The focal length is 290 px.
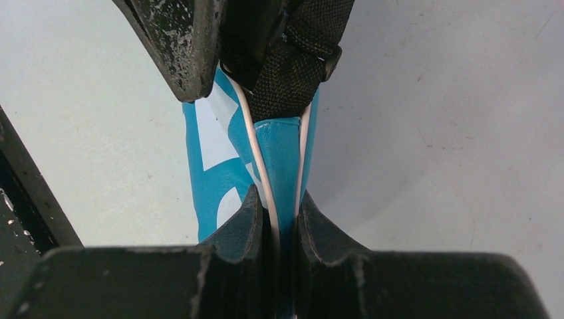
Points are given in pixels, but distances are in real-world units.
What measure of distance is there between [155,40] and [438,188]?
0.37 meters

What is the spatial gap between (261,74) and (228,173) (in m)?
0.09

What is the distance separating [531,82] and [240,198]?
0.46 m

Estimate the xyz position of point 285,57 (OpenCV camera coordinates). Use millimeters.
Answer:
(0, -34, 97)

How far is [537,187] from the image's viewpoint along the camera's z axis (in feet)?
1.28

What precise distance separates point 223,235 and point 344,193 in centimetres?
26.9

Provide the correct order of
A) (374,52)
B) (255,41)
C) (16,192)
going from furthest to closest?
(374,52) > (16,192) > (255,41)

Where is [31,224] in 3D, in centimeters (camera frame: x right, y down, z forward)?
(-25.0, 6.4, 28.0)

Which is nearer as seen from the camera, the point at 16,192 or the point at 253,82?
the point at 253,82

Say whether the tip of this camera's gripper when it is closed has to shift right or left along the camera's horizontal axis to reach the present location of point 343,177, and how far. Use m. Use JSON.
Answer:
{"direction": "right", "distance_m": 0.071}

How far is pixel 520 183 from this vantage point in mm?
384

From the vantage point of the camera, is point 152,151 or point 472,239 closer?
point 152,151

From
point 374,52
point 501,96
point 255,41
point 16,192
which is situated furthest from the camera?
point 501,96

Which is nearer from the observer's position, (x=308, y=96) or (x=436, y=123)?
(x=308, y=96)

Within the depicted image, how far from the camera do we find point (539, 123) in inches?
15.64

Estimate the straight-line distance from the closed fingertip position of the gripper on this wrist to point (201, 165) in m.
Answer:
0.07

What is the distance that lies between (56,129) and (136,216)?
12.0cm

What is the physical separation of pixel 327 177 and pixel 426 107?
0.16 metres

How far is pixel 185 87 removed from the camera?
85 mm

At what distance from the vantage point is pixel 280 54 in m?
0.10

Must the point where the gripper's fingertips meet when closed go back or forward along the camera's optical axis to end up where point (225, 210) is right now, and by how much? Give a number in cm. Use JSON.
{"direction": "forward", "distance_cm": 2.6}

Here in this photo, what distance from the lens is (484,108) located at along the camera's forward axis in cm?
38.3

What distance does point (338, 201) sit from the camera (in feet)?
1.10

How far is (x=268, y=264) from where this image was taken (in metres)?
0.10

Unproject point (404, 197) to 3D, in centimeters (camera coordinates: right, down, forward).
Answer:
(14.8, 4.6, 35.2)

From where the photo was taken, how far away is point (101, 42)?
0.30m

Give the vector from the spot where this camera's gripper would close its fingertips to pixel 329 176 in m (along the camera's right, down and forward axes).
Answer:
(0.054, 0.003, 0.186)
